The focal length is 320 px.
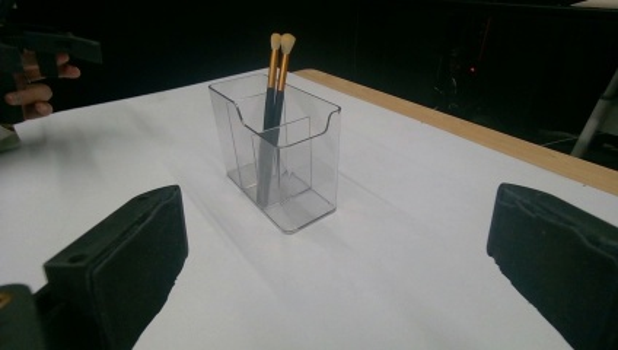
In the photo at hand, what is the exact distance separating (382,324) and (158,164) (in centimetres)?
30.7

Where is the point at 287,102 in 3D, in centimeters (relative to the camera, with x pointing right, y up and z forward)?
(-2.0, 6.9, 30.4)

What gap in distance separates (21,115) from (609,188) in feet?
2.228

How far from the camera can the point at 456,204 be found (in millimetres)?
306

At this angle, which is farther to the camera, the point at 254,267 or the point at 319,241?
the point at 319,241

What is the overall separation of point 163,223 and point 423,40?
170.1 cm

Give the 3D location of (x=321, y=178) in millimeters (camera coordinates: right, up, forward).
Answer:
(11, -3, 268)

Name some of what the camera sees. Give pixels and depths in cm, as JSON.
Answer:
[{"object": "holder", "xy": [282, 153], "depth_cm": 22.9}]

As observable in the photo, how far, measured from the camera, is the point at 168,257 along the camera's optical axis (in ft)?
0.259

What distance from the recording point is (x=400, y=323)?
0.207 m

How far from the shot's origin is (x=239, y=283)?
235 millimetres

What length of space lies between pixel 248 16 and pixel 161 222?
116.0cm

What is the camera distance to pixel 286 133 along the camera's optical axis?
0.907 feet

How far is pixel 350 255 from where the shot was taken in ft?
0.837

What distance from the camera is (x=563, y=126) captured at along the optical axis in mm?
1522

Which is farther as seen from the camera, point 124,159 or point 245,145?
point 124,159

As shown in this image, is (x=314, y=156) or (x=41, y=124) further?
(x=41, y=124)

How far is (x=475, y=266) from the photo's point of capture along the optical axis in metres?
0.246
